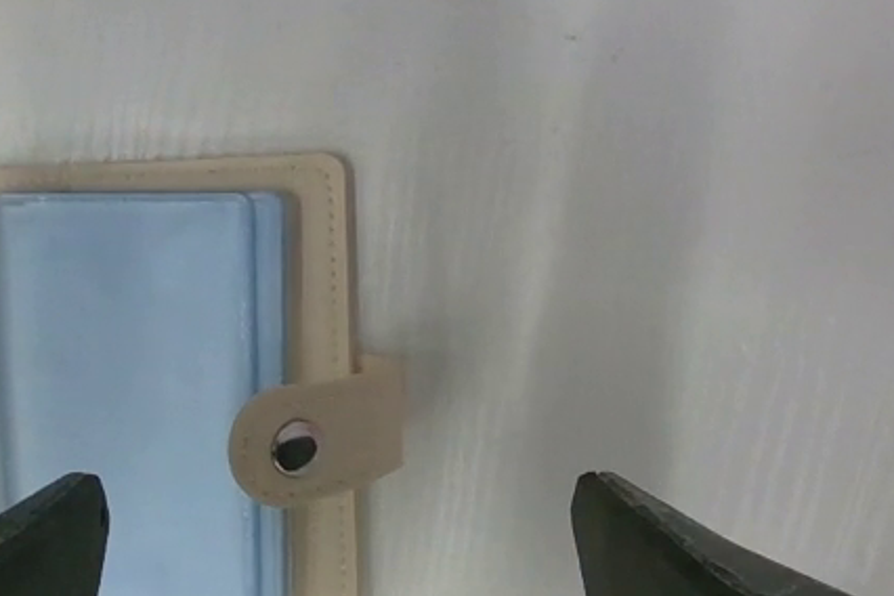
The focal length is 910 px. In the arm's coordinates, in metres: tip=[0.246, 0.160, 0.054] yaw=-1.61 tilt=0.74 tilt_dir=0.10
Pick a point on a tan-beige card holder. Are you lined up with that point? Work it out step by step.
Tan-beige card holder: at (303, 424)
Spot straight below the gripper: (364, 432)
Error right in the image ≈ -0.013 m
Error up in the image ≈ 0.001 m
Image right, in the arm's axes = (cos(yaw), sin(yaw)) = (cos(-1.61), sin(-1.61)) = (-0.039, -0.999)
Image up, in the arm's axes = (-sin(yaw), cos(yaw)) = (0.999, -0.039)
Move = error right * image right + error up * image up = -0.013 * (-0.039, -0.999) + 0.001 * (0.999, -0.039) = (0.002, 0.013) m
Goal = tip + move = (0.246, 0.160) + (0.002, 0.013) = (0.248, 0.173) m
Distance to move = sqrt(0.002^2 + 0.013^2) = 0.013 m
Lined up (within 0.02 m)? 0.013 < 0.02, so yes
